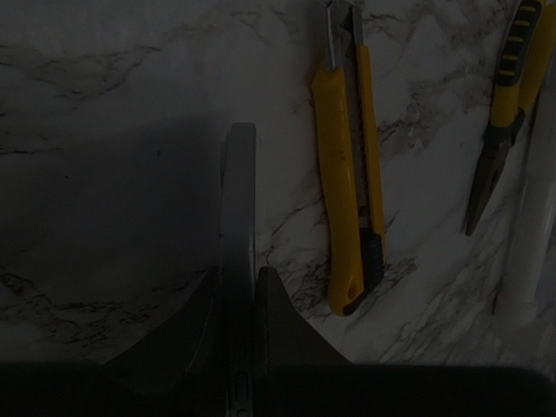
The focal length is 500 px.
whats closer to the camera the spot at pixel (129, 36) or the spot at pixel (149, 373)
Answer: spot at pixel (149, 373)
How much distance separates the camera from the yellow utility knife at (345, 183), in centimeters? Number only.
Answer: 21.1
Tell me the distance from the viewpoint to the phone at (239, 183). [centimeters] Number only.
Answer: 11.3
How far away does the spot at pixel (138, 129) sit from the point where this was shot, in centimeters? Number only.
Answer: 15.0
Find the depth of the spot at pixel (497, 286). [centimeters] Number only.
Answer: 45.3
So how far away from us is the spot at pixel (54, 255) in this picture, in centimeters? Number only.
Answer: 14.3
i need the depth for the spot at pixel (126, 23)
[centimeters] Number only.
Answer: 13.8
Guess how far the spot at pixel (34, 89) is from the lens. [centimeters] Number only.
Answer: 12.6
